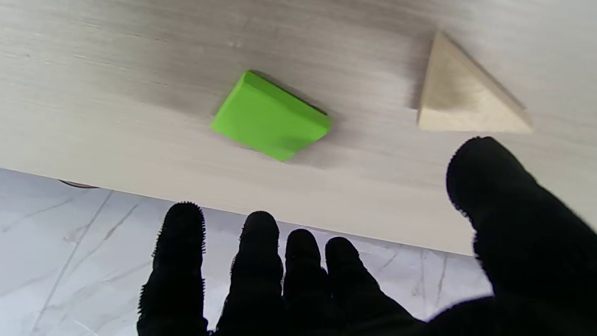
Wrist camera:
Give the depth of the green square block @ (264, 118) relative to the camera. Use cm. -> 14.2
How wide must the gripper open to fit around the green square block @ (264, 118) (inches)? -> 1.9
